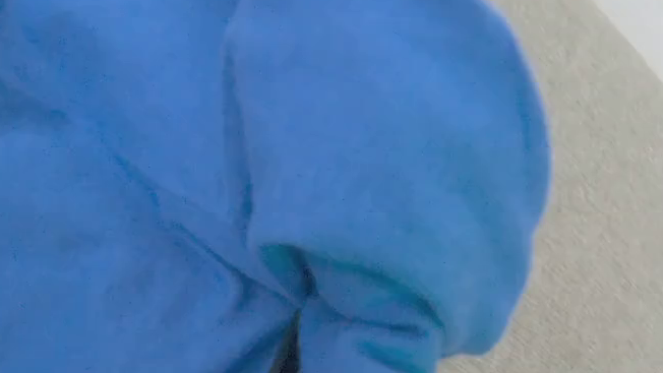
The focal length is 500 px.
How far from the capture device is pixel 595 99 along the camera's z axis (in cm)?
30.7

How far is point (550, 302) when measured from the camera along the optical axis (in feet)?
0.76

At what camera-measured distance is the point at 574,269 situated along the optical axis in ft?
0.81

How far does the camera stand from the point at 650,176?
308mm

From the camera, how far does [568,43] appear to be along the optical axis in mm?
315

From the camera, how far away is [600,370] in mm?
231

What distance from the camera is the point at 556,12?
0.32 m

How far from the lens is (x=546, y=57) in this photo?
0.30m

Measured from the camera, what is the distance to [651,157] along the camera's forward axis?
0.32 meters
